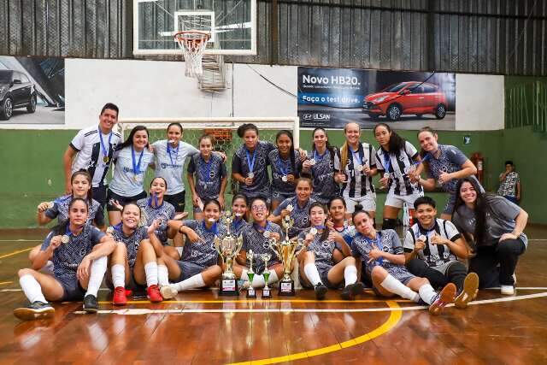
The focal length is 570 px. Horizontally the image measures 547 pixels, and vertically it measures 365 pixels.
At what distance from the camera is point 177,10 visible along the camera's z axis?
11.3 metres

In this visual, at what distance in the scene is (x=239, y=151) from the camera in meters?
6.52

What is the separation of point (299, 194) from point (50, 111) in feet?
31.2

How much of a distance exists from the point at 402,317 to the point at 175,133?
3.36 metres

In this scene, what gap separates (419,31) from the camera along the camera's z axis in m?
15.1

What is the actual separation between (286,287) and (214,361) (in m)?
2.18

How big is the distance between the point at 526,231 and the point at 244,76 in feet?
24.5

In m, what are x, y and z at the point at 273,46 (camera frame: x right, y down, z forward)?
(-0.01, -3.40, 14.20)

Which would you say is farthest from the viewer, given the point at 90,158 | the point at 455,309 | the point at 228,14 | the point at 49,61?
the point at 49,61

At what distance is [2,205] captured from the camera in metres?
13.1

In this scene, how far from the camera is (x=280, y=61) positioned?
46.8 ft

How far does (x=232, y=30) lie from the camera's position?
36.6 ft

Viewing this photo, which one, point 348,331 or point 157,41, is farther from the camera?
point 157,41

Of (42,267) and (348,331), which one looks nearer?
(348,331)

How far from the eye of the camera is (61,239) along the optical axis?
4500 millimetres

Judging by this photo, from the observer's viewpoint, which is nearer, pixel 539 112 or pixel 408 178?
pixel 408 178

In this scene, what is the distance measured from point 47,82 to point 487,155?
439 inches

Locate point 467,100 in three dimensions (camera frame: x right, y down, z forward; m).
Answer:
(5.11, -2.17, 14.98)

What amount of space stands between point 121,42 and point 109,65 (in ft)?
2.09

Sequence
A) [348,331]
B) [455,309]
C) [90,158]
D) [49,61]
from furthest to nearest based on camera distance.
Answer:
[49,61], [90,158], [455,309], [348,331]

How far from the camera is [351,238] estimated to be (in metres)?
5.36

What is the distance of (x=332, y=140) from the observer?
1423cm

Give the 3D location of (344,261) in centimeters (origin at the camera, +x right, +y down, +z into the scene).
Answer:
(65, 73, 519)
